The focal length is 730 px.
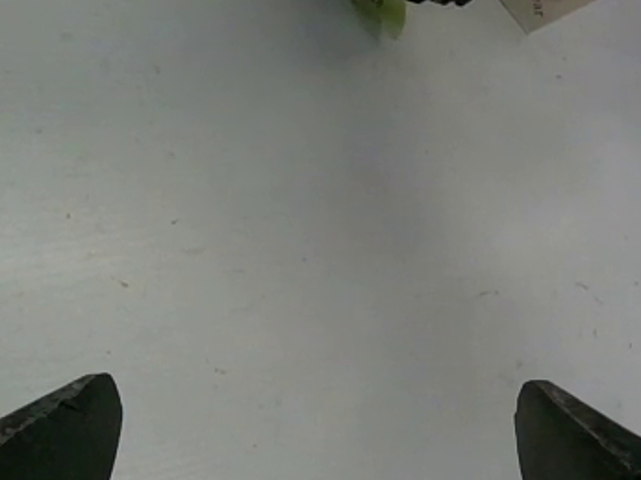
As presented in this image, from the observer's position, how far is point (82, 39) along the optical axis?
1.026 feet

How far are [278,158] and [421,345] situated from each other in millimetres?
130

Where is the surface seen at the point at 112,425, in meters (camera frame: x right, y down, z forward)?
(-0.042, 0.037, 0.145)

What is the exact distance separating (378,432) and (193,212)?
0.146 meters

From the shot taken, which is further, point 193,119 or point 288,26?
point 288,26

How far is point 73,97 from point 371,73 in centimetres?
18.1

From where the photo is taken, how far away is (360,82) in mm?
417

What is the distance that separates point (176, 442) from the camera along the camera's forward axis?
29.6 centimetres

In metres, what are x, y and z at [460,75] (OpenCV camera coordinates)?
(0.091, -0.106, 0.481)

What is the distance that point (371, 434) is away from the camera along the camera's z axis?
0.365m

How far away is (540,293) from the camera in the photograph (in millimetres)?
487

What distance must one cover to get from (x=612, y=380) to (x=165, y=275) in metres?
0.364

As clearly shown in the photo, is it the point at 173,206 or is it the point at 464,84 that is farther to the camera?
the point at 464,84

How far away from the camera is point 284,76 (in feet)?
1.250

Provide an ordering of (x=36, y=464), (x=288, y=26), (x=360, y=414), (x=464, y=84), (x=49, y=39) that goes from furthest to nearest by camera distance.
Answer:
(x=464, y=84) → (x=288, y=26) → (x=360, y=414) → (x=49, y=39) → (x=36, y=464)

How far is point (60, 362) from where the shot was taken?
27.4 centimetres

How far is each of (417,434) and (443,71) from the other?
229 mm

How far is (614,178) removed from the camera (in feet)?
1.930

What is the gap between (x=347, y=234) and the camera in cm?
38.5

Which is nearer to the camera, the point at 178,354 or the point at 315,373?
the point at 178,354

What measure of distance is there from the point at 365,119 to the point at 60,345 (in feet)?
0.701

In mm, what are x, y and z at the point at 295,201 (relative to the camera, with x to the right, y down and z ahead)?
(-12, -19, 367)

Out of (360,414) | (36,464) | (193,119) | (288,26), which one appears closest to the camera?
(36,464)
